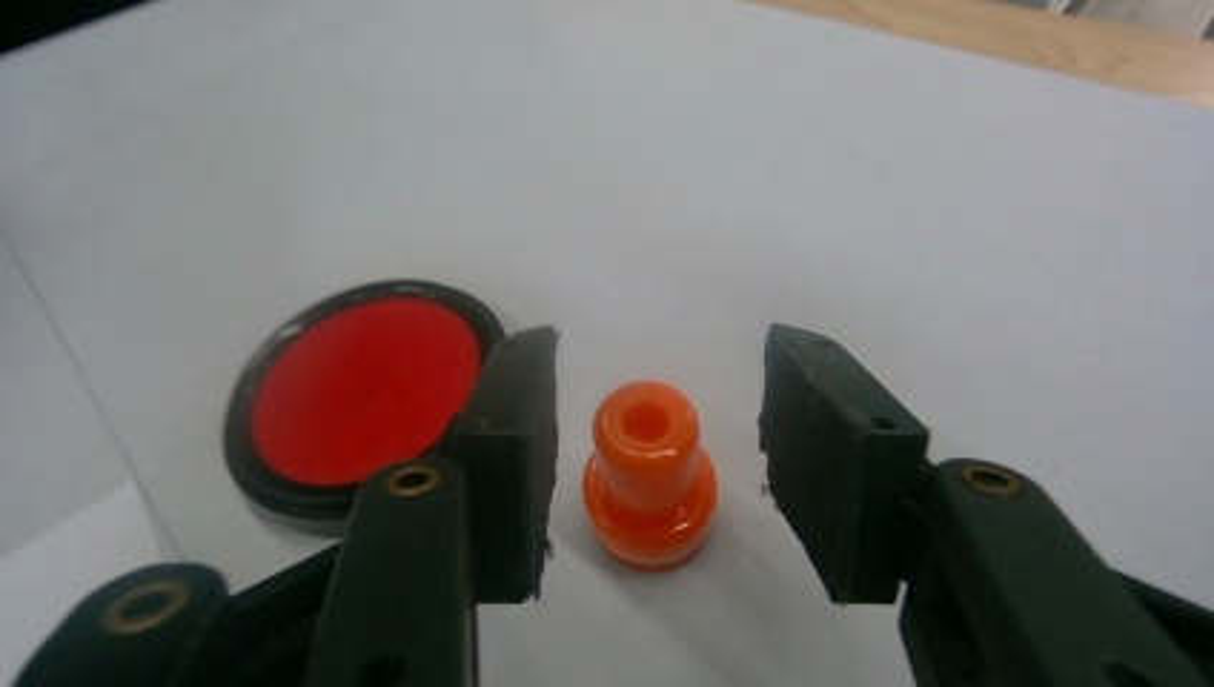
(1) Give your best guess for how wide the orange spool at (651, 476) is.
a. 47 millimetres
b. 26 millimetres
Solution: b. 26 millimetres
